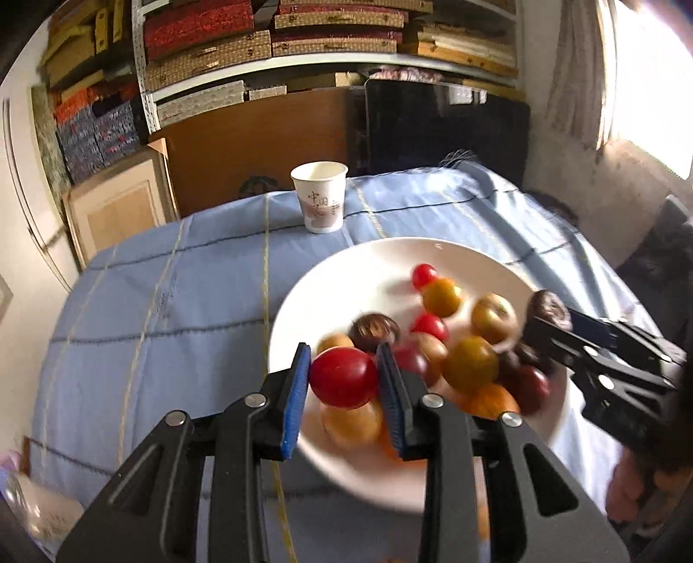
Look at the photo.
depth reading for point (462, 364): 14.5 centimeters
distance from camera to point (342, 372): 10.0 centimeters
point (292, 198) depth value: 43.7 centimeters
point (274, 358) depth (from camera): 18.6 centimeters
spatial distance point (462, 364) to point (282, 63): 119.0 centimeters
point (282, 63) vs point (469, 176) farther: Point (282, 63)
